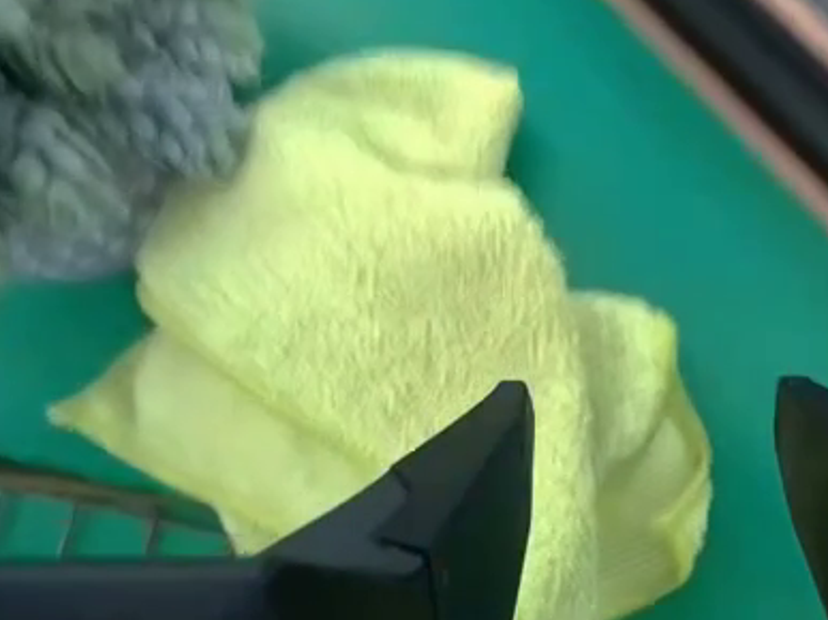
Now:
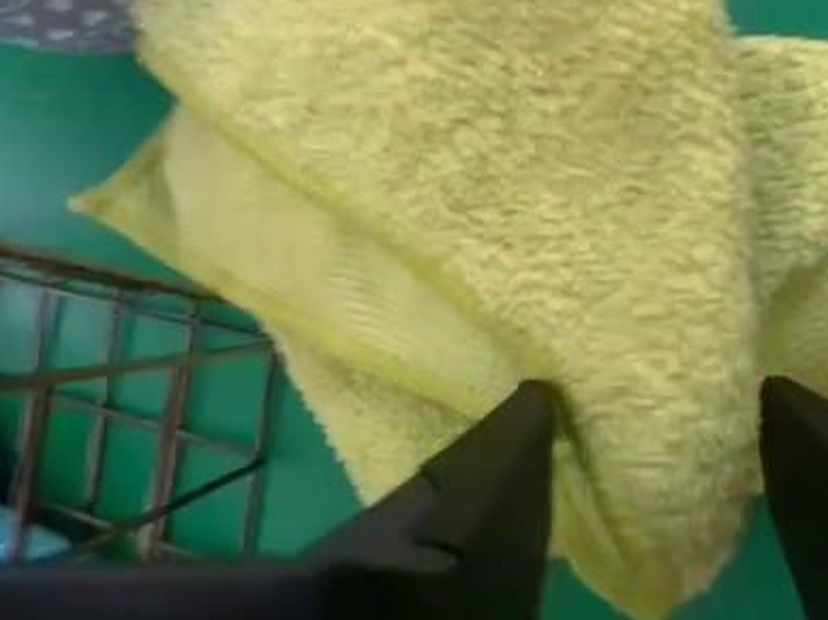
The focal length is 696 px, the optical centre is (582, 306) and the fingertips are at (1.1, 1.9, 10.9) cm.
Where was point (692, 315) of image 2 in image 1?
[557, 489]
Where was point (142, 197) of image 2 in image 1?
[110, 406]
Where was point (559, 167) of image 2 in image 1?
[461, 392]
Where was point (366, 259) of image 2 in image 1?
[316, 459]
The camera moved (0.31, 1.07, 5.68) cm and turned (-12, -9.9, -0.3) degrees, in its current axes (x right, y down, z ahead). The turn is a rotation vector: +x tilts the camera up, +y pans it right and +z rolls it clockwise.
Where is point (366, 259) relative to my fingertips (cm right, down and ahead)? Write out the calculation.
In image 1: (316, 459)
Lens distortion: small
Corrected for the turn = (316, 459) rotated by (12, 9.9, 0.3) degrees = (451, 306)
Shift in x = 451 - 366 = 85 px
Pixels from centre = 451 - 582 = -131 px
Depth = (focal length * move right - pixels from centre * move ahead) / shift = (696 * 0.31 - (-131) * 5.68) / 85 = (215.76 - (-744.08)) / 85 = 959.84 / 85 = 11.3 cm
Right of the camera = (x - centre x) * depth / focal length = (366 - 582) * 11.3 / 696 = -3.5 cm
Down from the camera = (y - centre y) * depth / focal length = (259 - 306) * 11.3 / 696 = -0.8 cm
From the fingertips = (right, down, depth) - fingertips = (-3.5, -0.8, 11.3) - (1.1, 1.9, 10.9) = (-4.6, -2.7, 0.4) cm
Between the fingers? no
